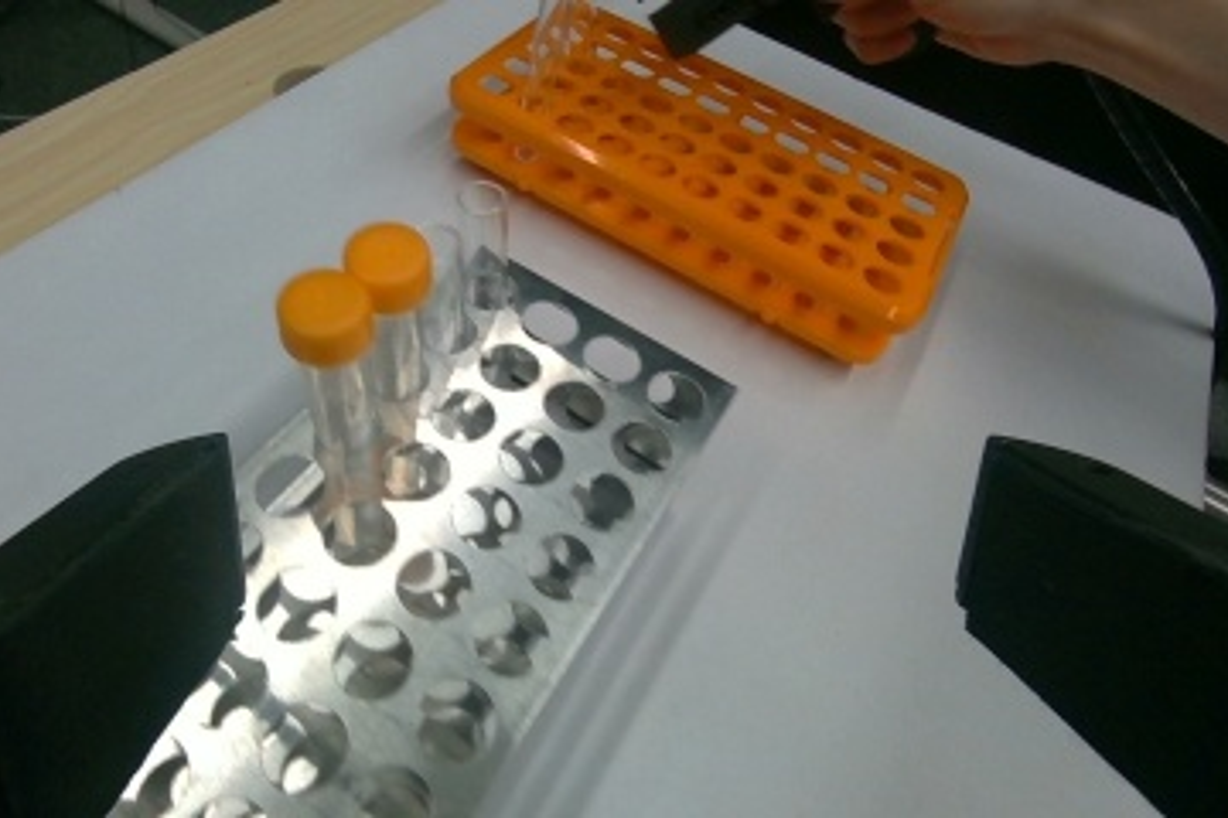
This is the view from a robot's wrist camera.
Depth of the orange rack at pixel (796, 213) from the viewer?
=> 350 mm
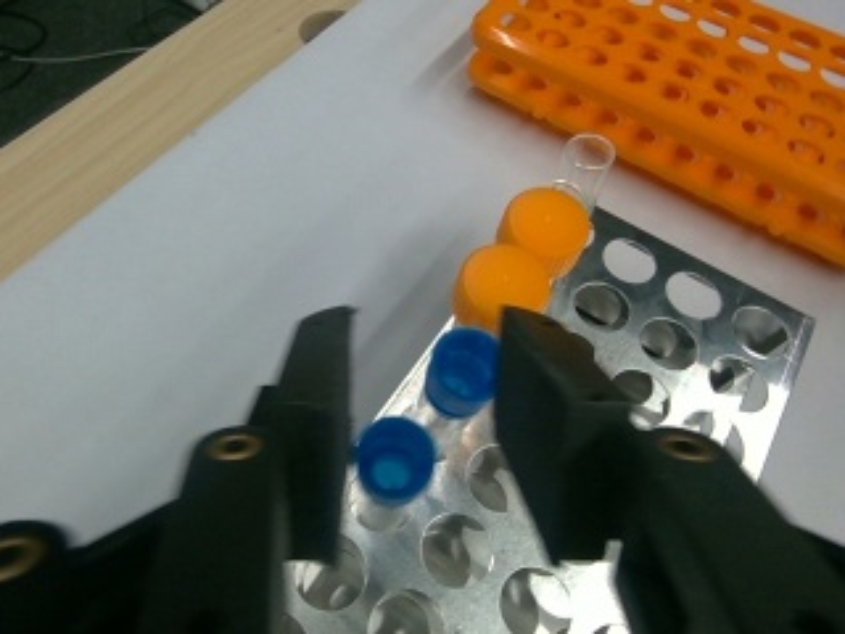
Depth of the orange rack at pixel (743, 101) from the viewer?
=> 286 mm
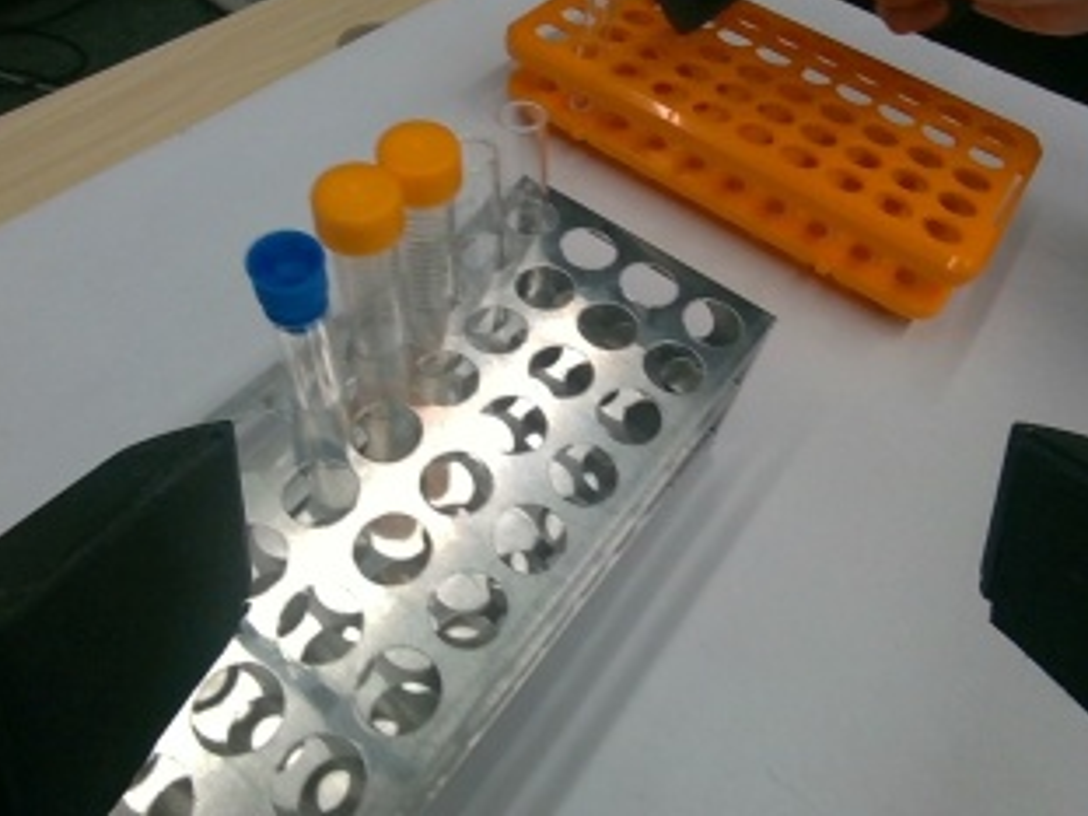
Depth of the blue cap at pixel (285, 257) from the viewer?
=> 160 mm
